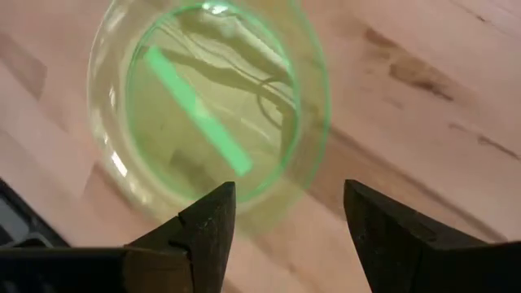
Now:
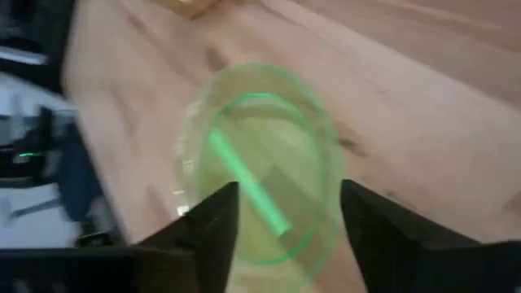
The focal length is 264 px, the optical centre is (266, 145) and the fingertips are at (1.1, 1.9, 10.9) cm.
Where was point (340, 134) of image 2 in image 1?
[420, 75]
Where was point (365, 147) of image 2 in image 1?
[452, 91]
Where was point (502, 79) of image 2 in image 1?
out of view
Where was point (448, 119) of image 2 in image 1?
out of view
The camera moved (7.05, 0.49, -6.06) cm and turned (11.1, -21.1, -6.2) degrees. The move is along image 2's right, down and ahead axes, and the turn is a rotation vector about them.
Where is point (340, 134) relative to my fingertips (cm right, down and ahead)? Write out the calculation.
Same point in image 1: (420, 75)
Lens distortion: small
Corrected for the turn = (420, 75) rotated by (-11.1, 21.1, 6.2) degrees = (594, 141)
Parallax in x = 594 − 340 = 254 px
Pixels from centre = 594 − 266 = 328 px
Depth = (focal length × move right − pixels from centre × move ahead) / parallax = (264 × 7.05 − 328 × (-6.06)) / 254 = (1861.2 − (-1987.68)) / 254 = 3848.88 / 254 = 15.2 cm
Right of the camera = (x − centre x) × depth / focal length = (340 − 266) × 15.2 / 264 = 4.3 cm
Down from the camera = (y − centre y) × depth / focal length = (134 − 145) × 15.2 / 264 = -0.6 cm
Offset = (right, down, depth) − fingertips = (4.3, -0.6, 15.2) − (1.1, 1.9, 10.9) = (3.2, -2.5, 4.3) cm
Would the fingertips close on that exact spot? no
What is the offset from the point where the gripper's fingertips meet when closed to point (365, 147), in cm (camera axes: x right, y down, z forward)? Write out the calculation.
Same point in image 1: (452, 91)
Lens distortion: small
Corrected for the turn = (452, 91) rotated by (-11.1, 21.1, 6.2) degrees = (659, 167)
Parallax in x = 659 − 365 = 294 px
Pixels from centre = 659 − 266 = 393 px
Depth = (focal length × move right − pixels from centre × move ahead) / parallax = (264 × 7.05 − 393 × (-6.06)) / 294 = (1861.2 − (-2381.58)) / 294 = 4242.78 / 294 = 14.4 cm
Right of the camera = (x − centre x) × depth / focal length = (365 − 266) × 14.4 / 264 = 5.4 cm
Down from the camera = (y − centre y) × depth / focal length = (147 − 145) × 14.4 / 264 = 0.1 cm
Offset = (right, down, depth) − fingertips = (5.4, 0.1, 14.4) − (1.1, 1.9, 10.9) = (4.3, -1.8, 3.5) cm
Would the fingertips close on that exact spot? no
